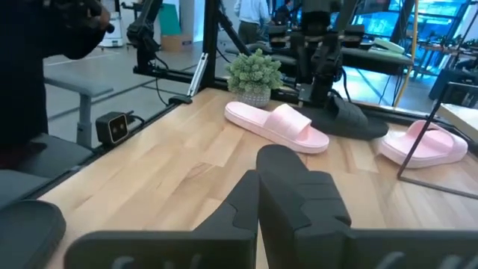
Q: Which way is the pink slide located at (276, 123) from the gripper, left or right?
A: Hmm, right.
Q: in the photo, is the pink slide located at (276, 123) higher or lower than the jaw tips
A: The pink slide located at (276, 123) is higher in the photo.
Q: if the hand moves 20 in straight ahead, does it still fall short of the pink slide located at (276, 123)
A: no
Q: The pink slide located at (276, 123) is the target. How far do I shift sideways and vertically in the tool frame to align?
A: Move the gripper 2.8 in to the right and 3.9 in down.
